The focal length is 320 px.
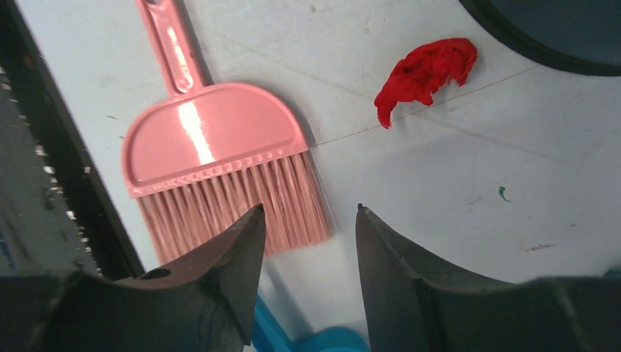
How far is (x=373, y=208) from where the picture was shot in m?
0.207

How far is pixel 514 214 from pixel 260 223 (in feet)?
0.552

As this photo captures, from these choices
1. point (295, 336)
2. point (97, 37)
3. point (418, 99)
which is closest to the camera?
point (418, 99)

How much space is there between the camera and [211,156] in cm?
20.1

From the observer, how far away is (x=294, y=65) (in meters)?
0.187

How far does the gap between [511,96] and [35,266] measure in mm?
342

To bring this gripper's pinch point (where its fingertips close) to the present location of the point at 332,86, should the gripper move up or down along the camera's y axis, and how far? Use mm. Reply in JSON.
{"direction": "up", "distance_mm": 70}

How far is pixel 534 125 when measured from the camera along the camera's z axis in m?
0.188

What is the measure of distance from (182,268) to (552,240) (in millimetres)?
230

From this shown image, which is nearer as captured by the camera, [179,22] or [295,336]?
[179,22]

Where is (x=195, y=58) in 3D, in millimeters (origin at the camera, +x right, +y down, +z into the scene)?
(-70, -70, 187)

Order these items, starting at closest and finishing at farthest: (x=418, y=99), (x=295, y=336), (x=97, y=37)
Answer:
(x=418, y=99) < (x=97, y=37) < (x=295, y=336)

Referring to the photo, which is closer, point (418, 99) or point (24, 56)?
point (418, 99)

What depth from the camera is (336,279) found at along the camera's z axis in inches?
8.71

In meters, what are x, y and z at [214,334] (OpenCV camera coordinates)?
(-0.022, 0.035, 0.071)

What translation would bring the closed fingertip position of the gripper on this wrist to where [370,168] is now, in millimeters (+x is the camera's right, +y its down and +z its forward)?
(38, -22, 51)

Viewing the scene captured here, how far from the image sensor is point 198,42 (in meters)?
0.187

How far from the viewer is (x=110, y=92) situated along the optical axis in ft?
0.647

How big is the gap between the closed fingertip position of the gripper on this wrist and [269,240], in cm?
7.4

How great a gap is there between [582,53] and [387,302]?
17.7cm

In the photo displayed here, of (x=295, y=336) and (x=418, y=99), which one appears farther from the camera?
(x=295, y=336)

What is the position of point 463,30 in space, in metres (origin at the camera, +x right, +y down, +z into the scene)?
(0.085, -0.082, 0.177)

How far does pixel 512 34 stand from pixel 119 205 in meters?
0.264

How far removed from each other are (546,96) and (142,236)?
0.904 ft

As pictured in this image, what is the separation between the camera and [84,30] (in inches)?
7.43

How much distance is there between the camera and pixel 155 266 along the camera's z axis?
22.6 cm

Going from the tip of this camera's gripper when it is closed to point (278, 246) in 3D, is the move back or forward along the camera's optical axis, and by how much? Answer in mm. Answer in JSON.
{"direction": "forward", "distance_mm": 65}
